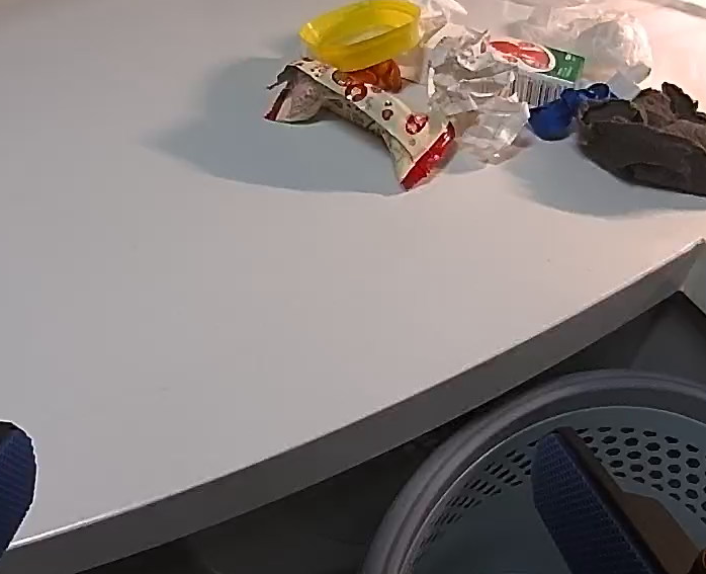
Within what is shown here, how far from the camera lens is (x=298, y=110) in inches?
13.25

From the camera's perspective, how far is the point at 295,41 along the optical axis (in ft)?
1.402

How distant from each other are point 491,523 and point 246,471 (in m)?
0.235

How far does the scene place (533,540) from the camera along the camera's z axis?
411 millimetres

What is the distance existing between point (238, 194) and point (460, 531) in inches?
9.36

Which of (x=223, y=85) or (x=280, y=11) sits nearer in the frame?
(x=223, y=85)

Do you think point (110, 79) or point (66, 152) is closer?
point (66, 152)

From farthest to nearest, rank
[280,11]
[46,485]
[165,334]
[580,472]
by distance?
[280,11], [165,334], [46,485], [580,472]

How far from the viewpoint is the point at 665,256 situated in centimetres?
27.4

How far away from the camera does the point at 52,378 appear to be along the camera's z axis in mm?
217

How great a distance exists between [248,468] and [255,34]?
1.141 feet

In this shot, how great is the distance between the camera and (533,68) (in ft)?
1.136

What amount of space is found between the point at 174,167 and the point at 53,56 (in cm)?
21.3

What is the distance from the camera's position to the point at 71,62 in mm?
413

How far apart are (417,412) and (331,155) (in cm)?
15.2

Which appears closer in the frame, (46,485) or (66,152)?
(46,485)

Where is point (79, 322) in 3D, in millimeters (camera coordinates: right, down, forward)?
(-112, 16, 237)

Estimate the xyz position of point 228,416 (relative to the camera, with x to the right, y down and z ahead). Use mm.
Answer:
(-43, 46, 211)

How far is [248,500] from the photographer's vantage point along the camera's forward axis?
0.215 metres

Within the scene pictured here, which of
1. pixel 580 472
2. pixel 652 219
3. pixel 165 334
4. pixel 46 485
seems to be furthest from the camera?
pixel 652 219

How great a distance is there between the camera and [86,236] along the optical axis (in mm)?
274

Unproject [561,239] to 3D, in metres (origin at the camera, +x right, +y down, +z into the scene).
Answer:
(0.099, -0.021, 0.281)

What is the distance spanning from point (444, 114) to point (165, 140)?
0.510 ft
